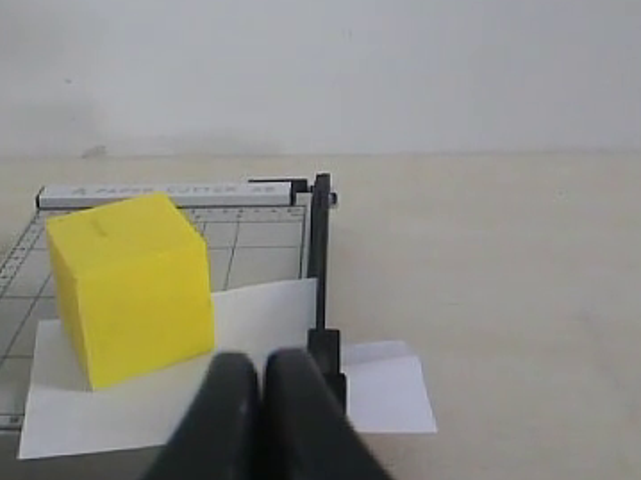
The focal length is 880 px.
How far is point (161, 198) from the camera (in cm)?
43.3
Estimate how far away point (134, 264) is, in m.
0.38
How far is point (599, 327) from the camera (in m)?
0.48
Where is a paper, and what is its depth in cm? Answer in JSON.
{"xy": [261, 318], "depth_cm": 43.9}
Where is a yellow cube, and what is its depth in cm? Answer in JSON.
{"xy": [127, 259], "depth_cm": 38.4}
